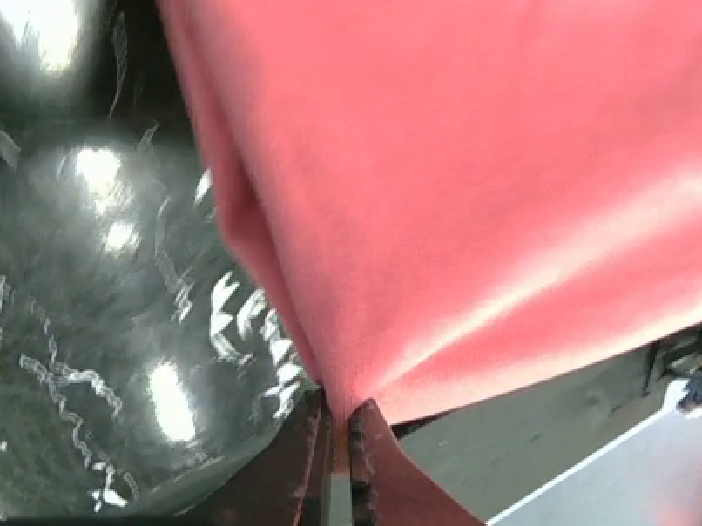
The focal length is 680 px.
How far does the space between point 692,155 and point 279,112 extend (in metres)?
0.137

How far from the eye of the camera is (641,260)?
0.202 meters

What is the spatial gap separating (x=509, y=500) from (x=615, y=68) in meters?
0.304

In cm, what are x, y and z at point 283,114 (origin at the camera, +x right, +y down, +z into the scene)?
(-1.6, -3.6, 16.7)

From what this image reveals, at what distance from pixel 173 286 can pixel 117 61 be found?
74 mm

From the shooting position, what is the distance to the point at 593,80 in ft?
0.714

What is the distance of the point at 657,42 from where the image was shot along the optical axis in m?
0.235

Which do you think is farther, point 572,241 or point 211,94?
point 572,241

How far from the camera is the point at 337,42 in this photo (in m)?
0.183

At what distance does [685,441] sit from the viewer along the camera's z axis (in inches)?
22.62

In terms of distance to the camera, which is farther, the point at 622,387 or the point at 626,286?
the point at 622,387

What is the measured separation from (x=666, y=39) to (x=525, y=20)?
5.8cm

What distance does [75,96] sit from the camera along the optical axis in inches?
7.32

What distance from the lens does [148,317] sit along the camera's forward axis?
22.8 centimetres

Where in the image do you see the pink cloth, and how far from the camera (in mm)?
[488,140], 194 mm

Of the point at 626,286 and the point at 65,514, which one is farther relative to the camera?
the point at 65,514

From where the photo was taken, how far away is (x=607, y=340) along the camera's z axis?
18.8 cm

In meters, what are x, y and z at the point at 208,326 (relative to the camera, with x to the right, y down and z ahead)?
(-0.051, 0.023, 0.244)
